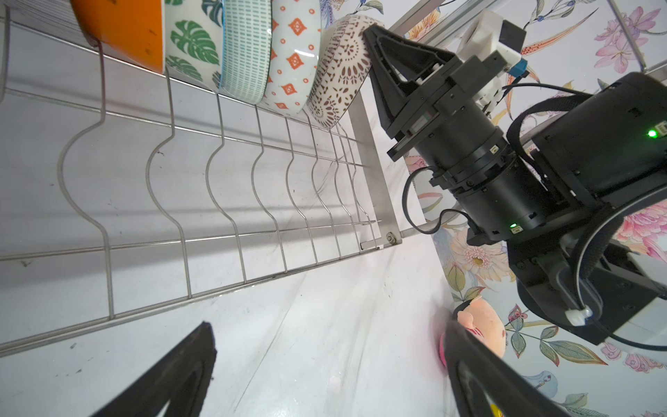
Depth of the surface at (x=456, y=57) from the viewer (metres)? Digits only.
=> 0.192
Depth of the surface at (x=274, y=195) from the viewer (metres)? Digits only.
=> 0.271
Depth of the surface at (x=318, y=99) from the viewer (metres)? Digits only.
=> 0.210
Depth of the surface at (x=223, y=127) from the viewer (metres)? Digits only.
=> 0.245
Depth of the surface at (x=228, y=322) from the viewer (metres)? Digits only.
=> 0.203
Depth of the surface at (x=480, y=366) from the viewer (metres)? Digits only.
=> 0.072
